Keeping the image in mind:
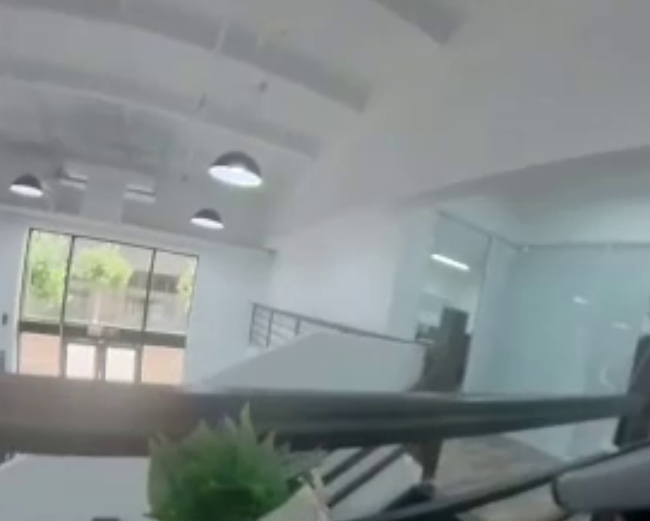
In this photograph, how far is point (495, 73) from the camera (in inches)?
96.49

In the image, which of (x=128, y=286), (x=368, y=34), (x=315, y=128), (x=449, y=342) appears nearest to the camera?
(x=449, y=342)

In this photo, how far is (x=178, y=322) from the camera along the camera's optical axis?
693.9 cm

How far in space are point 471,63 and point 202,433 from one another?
3.283m

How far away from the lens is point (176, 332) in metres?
6.902

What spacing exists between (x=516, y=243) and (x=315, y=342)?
128.72 inches

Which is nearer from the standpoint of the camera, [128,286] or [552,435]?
[552,435]

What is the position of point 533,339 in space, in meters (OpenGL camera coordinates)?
(2.370, -0.842, -3.613)

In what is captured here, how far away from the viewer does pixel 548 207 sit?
12.654 feet

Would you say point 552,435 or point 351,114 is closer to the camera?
point 552,435

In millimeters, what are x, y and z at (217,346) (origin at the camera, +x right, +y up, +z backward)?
(-2026, -1513, -6695)

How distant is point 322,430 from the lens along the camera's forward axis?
449mm

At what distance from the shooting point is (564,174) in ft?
6.149

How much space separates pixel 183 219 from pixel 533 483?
699.9cm

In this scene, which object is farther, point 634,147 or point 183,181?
point 183,181

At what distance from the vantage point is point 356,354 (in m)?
2.202

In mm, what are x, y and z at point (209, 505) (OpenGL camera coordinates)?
(-102, -184, -248)

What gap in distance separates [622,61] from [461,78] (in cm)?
143.0

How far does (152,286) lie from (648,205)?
7558 millimetres

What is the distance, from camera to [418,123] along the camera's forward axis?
3217 mm

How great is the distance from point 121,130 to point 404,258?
5.140m

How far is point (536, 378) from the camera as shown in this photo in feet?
11.241

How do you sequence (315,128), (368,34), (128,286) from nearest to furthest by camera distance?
(368,34)
(315,128)
(128,286)
